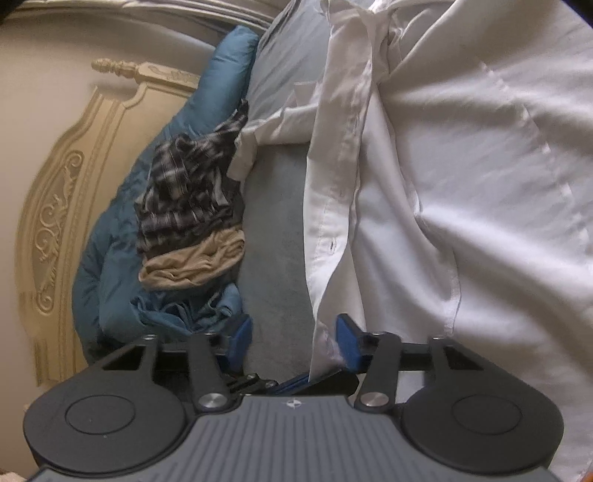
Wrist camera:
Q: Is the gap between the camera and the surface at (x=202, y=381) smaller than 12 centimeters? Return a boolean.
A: true
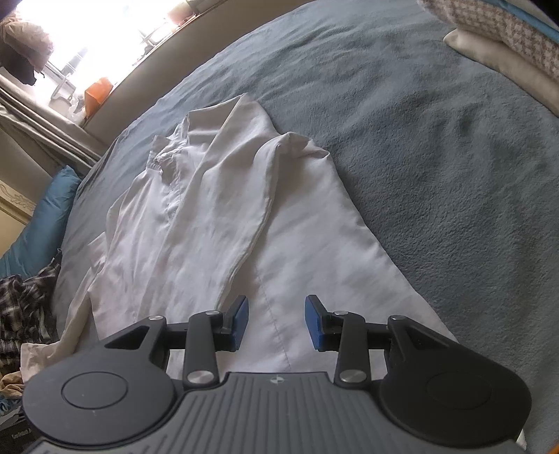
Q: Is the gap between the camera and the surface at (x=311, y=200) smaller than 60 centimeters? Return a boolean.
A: true
